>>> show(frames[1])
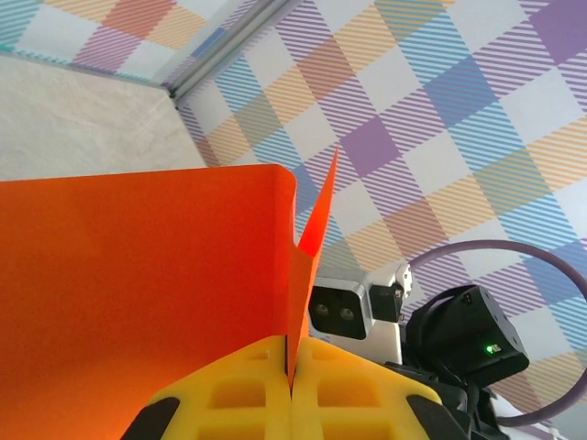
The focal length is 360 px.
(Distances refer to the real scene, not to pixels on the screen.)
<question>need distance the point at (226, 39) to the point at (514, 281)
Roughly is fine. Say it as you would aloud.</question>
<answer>seventy-two centimetres</answer>
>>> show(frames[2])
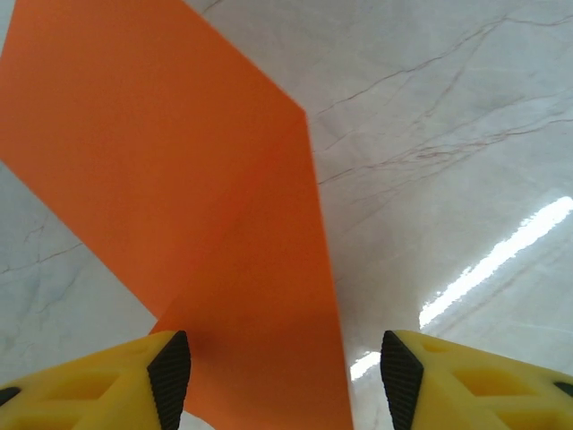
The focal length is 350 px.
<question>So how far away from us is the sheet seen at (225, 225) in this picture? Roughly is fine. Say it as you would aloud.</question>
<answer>thirteen centimetres</answer>
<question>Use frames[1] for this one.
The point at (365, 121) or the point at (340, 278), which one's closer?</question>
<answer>the point at (340, 278)</answer>
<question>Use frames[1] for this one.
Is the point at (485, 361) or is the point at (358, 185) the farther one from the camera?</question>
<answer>the point at (358, 185)</answer>
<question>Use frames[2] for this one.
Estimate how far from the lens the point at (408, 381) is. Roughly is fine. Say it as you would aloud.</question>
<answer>seven centimetres</answer>
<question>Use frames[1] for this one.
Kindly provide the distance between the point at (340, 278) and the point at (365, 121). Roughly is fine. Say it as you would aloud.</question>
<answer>fifty-two centimetres</answer>
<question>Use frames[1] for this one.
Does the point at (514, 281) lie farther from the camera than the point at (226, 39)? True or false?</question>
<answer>false</answer>
